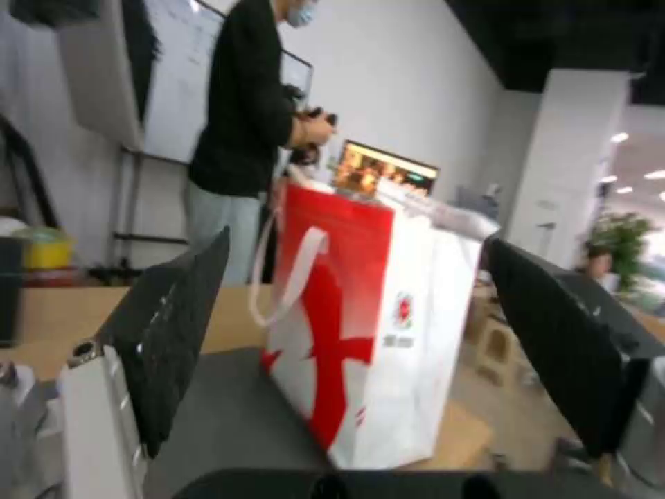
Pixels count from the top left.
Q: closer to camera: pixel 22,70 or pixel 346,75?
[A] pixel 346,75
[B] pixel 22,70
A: B
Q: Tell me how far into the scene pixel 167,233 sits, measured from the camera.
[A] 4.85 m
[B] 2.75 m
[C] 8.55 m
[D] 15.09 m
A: B
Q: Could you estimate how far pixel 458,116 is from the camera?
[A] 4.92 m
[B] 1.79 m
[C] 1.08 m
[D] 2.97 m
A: A
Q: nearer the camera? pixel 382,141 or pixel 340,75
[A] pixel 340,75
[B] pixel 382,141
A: A
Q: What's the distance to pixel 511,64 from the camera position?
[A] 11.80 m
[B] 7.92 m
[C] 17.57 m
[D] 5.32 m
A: D
